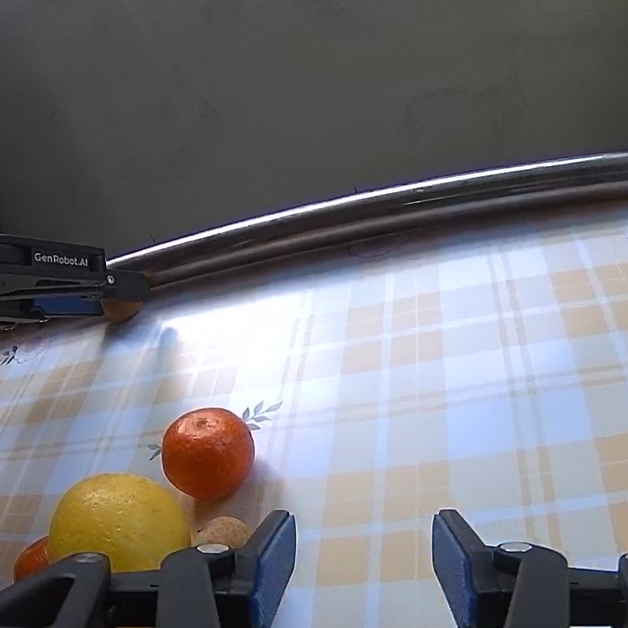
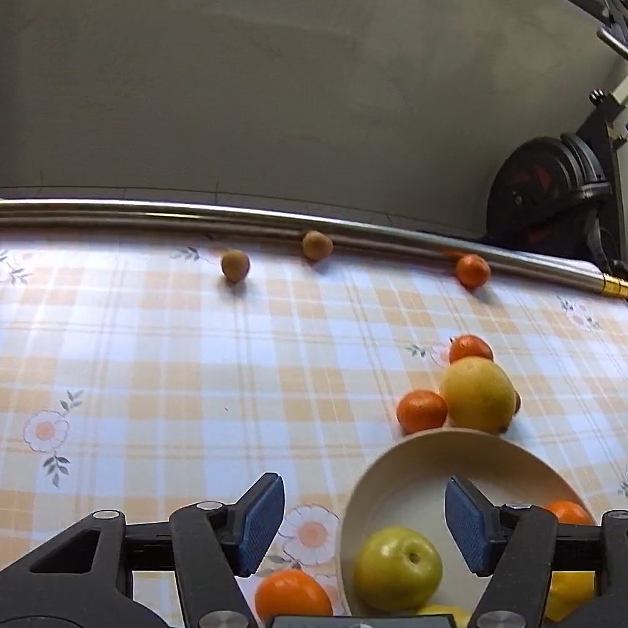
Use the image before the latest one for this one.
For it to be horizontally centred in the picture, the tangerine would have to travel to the right.
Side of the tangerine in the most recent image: right.
